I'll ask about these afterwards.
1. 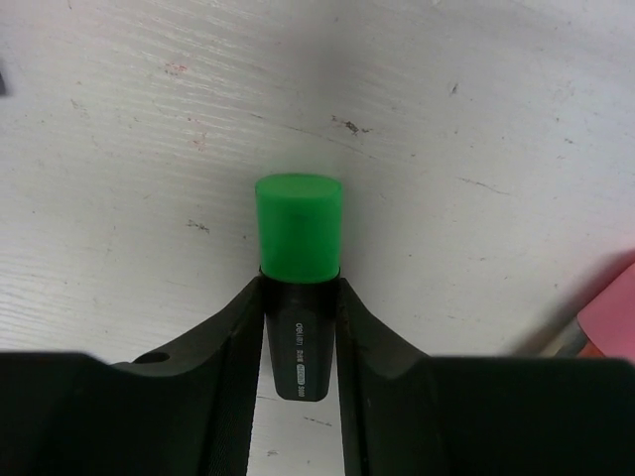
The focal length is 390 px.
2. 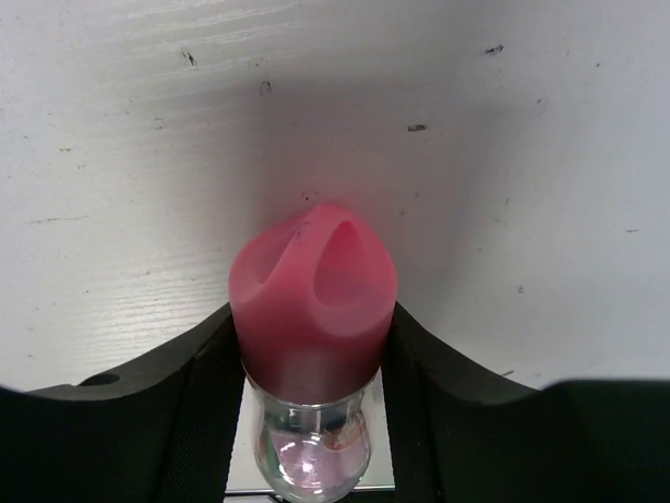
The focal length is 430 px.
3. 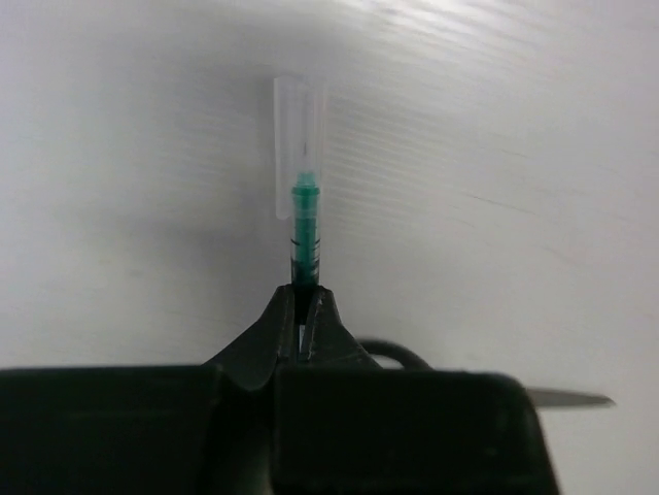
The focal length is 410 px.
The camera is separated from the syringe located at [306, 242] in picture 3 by 14.3 centimeters.
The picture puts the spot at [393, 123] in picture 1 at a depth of 11.4 centimeters.
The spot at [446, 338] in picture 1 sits 16.5 centimeters from the camera.
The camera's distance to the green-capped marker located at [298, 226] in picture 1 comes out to 11.7 centimeters.
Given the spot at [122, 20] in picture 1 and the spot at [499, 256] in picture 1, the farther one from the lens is the spot at [499, 256] in picture 1.
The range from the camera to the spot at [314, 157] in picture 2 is 10.5 centimeters.
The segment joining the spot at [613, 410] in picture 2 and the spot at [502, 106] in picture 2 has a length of 7.8 centimeters.
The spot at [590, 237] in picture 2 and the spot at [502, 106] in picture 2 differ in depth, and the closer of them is the spot at [502, 106] in picture 2.
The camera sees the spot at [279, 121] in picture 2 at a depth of 9.8 centimeters.
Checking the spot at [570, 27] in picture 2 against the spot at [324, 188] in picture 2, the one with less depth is the spot at [570, 27] in picture 2.
